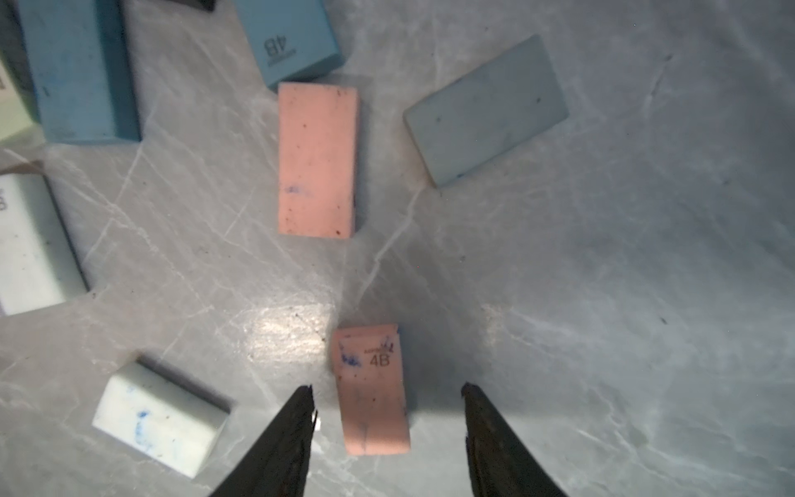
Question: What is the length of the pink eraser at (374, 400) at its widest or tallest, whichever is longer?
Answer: About 4.6 centimetres

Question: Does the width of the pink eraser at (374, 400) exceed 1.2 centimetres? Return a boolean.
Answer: True

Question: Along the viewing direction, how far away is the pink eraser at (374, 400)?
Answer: About 10.2 centimetres

